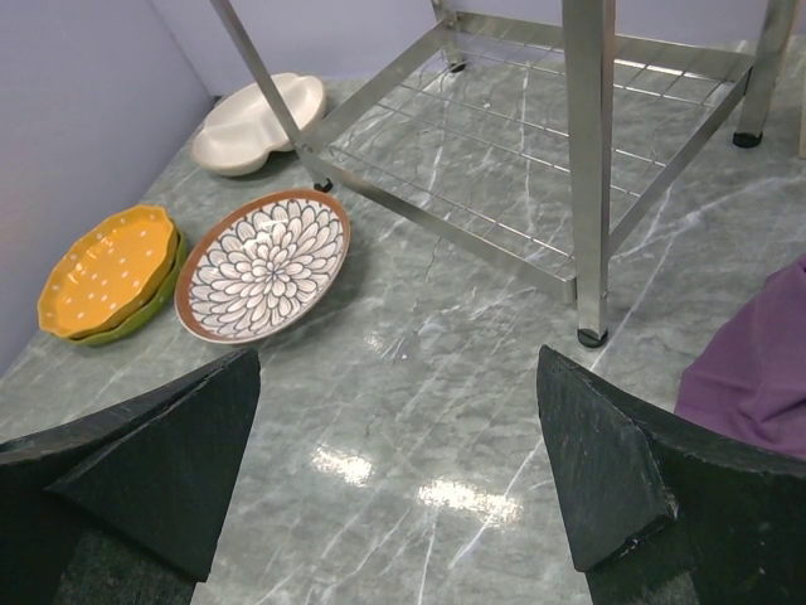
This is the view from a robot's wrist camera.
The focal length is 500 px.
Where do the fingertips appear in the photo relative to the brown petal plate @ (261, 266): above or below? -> In the photo, the fingertips are below the brown petal plate @ (261, 266).
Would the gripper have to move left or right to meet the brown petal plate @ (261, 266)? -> From what I can see, left.
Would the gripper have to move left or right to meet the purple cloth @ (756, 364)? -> From what I can see, right.
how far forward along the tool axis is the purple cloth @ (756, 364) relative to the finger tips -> 90 mm or so.
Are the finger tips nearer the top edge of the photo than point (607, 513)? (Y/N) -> Y.
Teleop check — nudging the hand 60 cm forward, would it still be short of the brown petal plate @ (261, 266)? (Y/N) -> N
